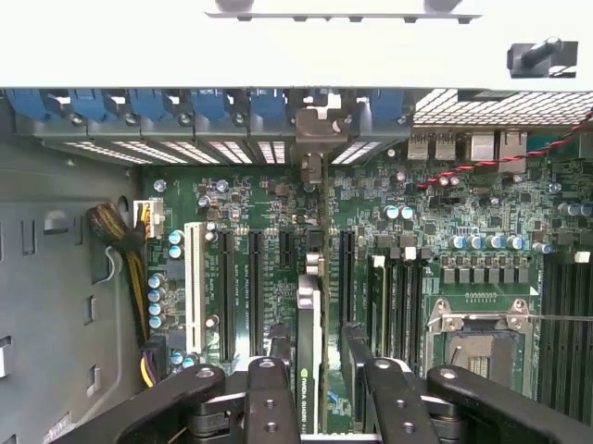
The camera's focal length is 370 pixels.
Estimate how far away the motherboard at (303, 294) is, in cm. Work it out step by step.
Real size ≈ 27.4 cm
Edge pixels: (149, 309), (544, 271)
Apparent size = √((544 − 149)² + (309 − 271)²) = 397 px
Distance = focal length × real size ÷ apparent size = 370 × 27.4 ÷ 397 = 25.5 cm
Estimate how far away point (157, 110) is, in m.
0.126
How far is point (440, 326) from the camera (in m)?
0.253
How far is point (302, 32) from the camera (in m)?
0.095
